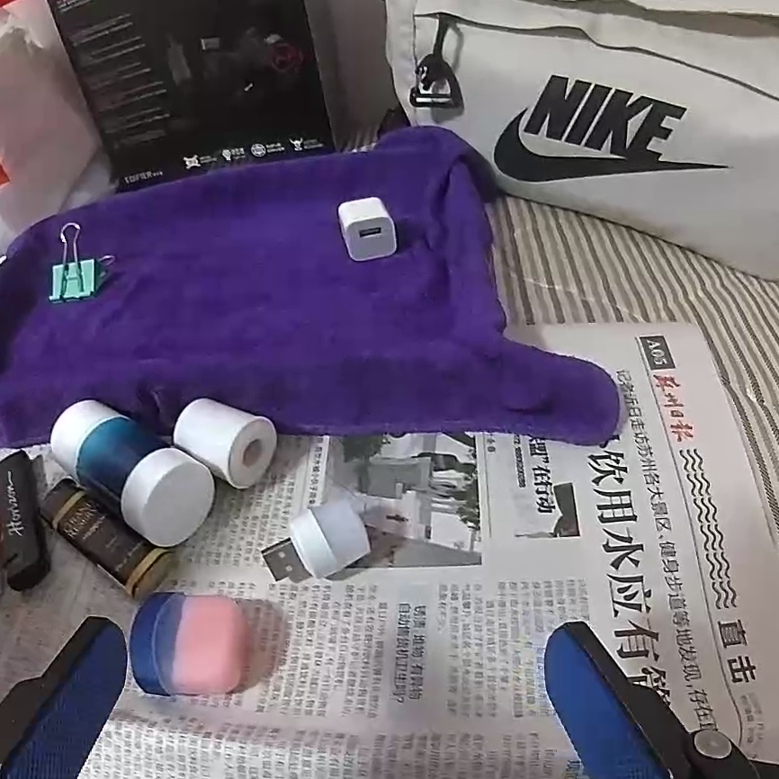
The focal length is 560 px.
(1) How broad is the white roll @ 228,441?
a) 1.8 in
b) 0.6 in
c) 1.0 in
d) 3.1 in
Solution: c)
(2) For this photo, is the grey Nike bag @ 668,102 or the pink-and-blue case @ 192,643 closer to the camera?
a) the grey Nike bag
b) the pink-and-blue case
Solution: b)
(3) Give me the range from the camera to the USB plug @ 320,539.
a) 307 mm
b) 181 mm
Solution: b)
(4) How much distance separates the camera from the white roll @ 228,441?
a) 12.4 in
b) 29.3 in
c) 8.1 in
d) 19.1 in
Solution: c)
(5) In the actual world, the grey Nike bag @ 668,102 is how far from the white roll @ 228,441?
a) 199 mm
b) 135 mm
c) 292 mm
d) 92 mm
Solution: c)
